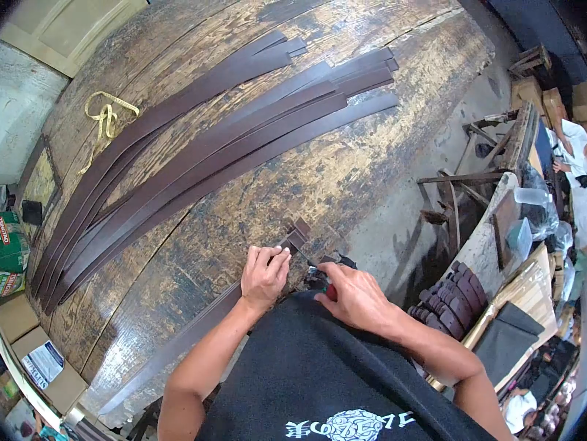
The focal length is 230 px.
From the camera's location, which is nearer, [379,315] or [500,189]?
[379,315]

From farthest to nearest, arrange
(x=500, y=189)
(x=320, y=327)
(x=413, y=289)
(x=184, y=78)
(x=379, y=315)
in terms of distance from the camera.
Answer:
1. (x=413, y=289)
2. (x=500, y=189)
3. (x=184, y=78)
4. (x=320, y=327)
5. (x=379, y=315)

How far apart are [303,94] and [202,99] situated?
0.716 feet

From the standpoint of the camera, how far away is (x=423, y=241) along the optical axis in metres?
1.350

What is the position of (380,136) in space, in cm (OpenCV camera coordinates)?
(20.4, -19.5, 47.5)

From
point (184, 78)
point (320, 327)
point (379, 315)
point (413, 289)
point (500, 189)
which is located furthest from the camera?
point (413, 289)

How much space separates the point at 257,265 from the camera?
381 millimetres

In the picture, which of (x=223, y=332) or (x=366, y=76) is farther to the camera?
(x=366, y=76)

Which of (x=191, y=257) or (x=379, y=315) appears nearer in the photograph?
(x=379, y=315)

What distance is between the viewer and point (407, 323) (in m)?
0.266

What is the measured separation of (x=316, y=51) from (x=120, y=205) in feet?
1.936

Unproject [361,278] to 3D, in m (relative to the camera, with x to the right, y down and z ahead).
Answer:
(0.096, 0.081, 0.304)

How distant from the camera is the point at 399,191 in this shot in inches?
51.90

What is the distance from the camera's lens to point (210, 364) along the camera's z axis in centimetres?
29.7

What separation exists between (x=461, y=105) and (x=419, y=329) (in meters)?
1.911

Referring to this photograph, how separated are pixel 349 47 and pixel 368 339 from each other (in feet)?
2.060

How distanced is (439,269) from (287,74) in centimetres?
157.3

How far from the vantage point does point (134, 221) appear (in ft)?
1.371

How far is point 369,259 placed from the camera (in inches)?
52.44

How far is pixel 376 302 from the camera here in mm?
281

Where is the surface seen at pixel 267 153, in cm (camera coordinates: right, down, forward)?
(-5.2, -13.6, 44.5)

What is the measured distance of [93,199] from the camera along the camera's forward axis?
15.08 inches

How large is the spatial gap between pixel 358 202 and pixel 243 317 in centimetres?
33.3
